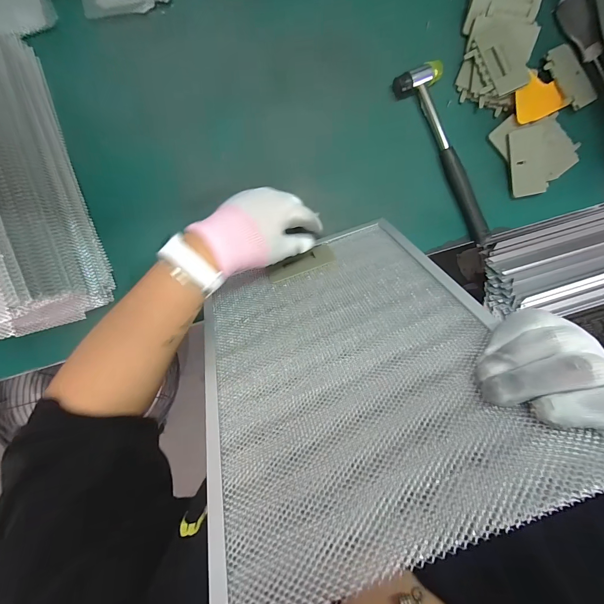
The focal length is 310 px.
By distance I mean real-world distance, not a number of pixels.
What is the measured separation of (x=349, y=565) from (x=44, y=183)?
0.477 m

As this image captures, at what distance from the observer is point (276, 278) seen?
0.386 meters

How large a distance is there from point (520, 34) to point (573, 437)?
1.596 feet

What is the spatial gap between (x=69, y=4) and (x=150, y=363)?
470 millimetres

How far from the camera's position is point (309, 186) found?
45.0 centimetres

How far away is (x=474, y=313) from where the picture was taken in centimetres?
26.7

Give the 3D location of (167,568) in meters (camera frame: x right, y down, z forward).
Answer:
(-0.096, 0.189, 0.221)

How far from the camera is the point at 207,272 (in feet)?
0.974

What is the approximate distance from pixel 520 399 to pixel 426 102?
0.389 meters

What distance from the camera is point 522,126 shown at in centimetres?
41.3

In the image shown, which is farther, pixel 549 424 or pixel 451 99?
pixel 451 99

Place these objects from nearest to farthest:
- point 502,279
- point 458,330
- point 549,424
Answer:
point 549,424 < point 458,330 < point 502,279

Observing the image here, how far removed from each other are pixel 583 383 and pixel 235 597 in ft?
0.766

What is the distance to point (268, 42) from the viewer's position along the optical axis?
1.307 feet

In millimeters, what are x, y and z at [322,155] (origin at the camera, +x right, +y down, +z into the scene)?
(30, -208, 441)

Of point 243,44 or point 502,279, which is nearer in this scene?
point 243,44

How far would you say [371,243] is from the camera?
0.391m

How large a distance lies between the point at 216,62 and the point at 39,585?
20.55 inches

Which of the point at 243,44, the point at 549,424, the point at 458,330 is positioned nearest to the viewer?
the point at 549,424

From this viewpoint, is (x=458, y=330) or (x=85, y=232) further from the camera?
(x=85, y=232)

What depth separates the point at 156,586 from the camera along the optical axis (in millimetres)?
211

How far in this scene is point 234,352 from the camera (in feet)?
1.035

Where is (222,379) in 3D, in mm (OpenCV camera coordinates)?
(-75, 73, 294)
